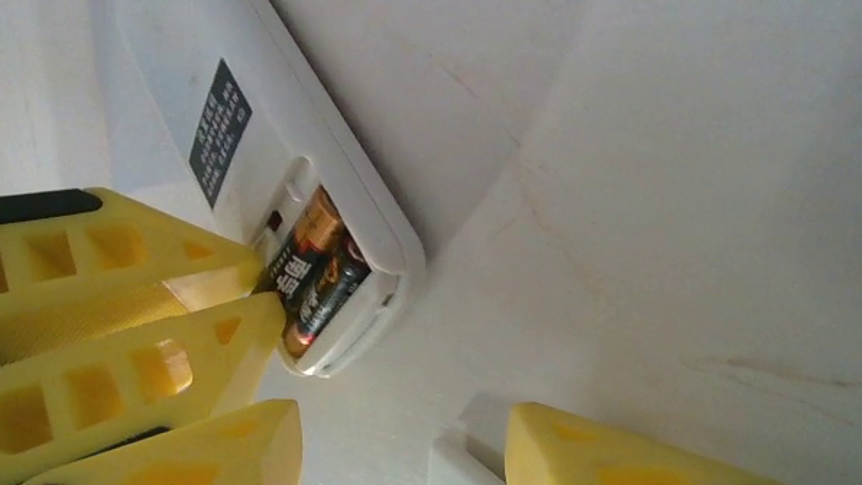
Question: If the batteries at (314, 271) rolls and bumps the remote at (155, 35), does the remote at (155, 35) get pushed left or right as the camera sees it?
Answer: left

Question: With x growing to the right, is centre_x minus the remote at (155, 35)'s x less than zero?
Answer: no

